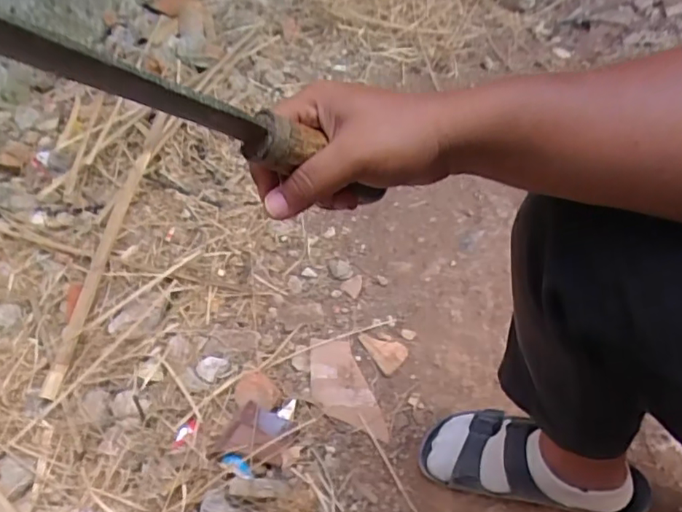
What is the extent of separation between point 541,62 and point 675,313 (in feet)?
4.007

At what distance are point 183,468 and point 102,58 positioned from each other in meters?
0.632

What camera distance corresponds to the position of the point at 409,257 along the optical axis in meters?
0.996

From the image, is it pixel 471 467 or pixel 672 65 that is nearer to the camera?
pixel 672 65

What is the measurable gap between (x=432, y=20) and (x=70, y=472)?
4.678ft

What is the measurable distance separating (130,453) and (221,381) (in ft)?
0.505

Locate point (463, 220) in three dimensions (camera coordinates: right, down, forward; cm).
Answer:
(22.8, -6.6, 103.4)

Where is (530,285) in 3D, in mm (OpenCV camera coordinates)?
(148, 23, 437)

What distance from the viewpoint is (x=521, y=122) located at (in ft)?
1.089

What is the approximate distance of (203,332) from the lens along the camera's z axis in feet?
2.921

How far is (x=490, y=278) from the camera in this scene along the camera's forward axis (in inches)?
36.78

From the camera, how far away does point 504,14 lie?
5.177 feet

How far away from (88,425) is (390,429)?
1.389 feet

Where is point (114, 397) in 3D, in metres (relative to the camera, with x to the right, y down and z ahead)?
(-0.332, 0.207, 0.817)

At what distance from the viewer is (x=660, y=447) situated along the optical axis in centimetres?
71.6

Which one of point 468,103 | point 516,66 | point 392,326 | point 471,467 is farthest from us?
point 516,66

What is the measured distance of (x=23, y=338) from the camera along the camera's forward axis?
0.910 m

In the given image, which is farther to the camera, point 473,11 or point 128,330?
point 473,11

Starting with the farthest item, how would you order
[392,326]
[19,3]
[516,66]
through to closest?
[19,3]
[516,66]
[392,326]

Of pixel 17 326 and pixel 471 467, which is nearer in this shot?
pixel 471 467

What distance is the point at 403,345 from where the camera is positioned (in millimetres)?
862

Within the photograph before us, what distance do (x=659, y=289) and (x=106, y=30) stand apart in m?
1.933

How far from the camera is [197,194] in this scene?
3.730ft
